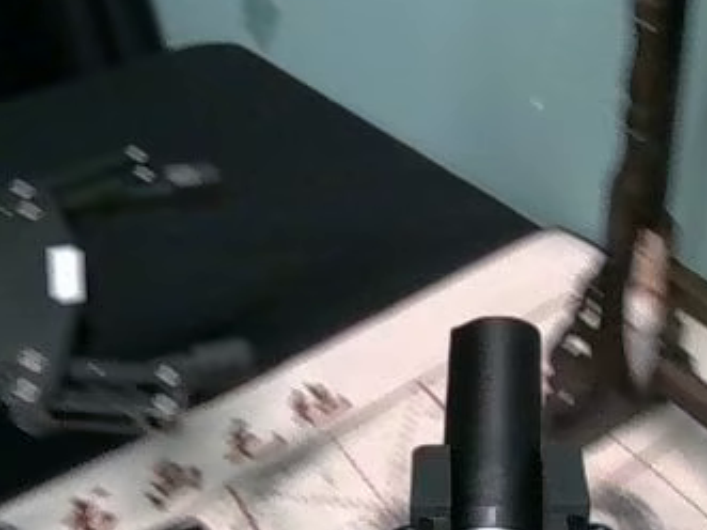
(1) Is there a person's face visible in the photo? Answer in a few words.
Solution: No, no face is visible.
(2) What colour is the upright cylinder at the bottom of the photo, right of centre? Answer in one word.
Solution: Black
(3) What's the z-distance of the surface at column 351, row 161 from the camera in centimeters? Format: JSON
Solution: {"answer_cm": 58.0}
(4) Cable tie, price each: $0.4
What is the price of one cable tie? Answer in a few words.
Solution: $0.4 each
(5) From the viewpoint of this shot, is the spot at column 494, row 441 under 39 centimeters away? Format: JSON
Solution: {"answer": true}
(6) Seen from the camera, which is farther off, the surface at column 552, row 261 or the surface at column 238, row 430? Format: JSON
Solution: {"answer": "surface at column 552, row 261"}
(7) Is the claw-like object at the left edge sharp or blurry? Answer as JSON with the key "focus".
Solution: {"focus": "blurry"}
